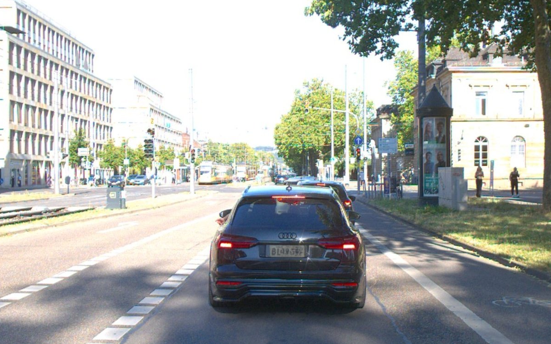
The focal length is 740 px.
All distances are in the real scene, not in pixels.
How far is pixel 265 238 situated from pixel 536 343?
117 inches

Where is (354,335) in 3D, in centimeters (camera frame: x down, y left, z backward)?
(161, -81, -762)

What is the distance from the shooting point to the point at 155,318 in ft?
27.2

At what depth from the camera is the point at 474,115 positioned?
6666 cm

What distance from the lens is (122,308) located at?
351 inches

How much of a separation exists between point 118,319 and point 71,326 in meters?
0.56

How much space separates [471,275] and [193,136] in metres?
42.8

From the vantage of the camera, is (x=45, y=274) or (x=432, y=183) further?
(x=432, y=183)

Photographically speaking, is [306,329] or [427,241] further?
[427,241]

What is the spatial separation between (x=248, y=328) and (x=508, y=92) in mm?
63143

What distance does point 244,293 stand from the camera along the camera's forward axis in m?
8.10

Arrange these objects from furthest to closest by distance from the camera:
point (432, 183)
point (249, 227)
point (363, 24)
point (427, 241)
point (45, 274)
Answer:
point (432, 183) → point (363, 24) → point (427, 241) → point (45, 274) → point (249, 227)

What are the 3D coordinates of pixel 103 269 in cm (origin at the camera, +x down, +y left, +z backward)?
(153, 281, -1225)

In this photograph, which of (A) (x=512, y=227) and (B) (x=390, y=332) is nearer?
(B) (x=390, y=332)

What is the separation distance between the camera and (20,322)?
8045mm

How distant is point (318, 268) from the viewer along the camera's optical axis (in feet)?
26.8

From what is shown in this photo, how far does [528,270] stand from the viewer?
12.5m

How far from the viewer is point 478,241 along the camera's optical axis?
16.5 metres

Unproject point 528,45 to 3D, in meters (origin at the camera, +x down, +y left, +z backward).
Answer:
(-4.58, -9.60, -27.88)

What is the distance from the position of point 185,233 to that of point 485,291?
1139 centimetres

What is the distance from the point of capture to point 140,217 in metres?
26.9

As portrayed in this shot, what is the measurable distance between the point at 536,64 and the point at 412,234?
730cm

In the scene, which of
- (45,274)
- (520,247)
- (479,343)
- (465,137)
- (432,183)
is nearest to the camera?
(479,343)
